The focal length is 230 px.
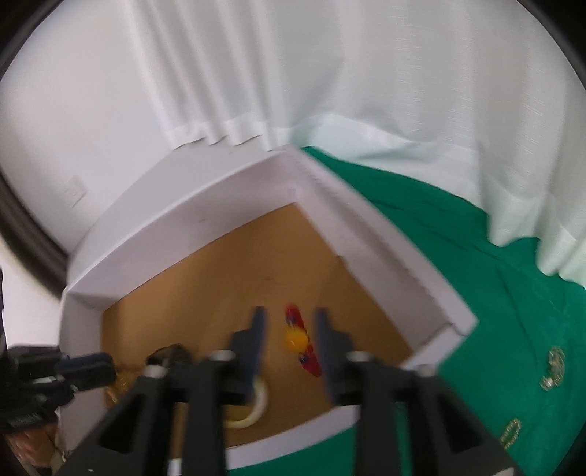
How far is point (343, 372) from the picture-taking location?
71 mm

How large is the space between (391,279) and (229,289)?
0.682 feet

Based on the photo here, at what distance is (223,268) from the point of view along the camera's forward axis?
0.32 m

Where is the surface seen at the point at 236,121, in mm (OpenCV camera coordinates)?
(-151, -371, 548)

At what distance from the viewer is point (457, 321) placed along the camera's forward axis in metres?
0.12

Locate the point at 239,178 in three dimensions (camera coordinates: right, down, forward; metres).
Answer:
(-0.070, -0.103, 0.296)

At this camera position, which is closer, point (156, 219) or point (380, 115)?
point (156, 219)

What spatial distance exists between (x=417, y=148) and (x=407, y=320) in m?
0.28

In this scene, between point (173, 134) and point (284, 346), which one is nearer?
point (284, 346)

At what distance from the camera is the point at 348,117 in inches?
13.84

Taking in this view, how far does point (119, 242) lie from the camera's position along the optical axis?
0.27 meters

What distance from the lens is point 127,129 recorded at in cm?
57.8

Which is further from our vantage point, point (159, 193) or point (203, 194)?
point (159, 193)

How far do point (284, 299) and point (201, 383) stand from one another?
21.2 cm

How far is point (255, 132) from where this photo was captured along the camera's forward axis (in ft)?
1.93

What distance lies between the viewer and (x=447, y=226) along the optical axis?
0.27 m

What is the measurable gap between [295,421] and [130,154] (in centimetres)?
93.7

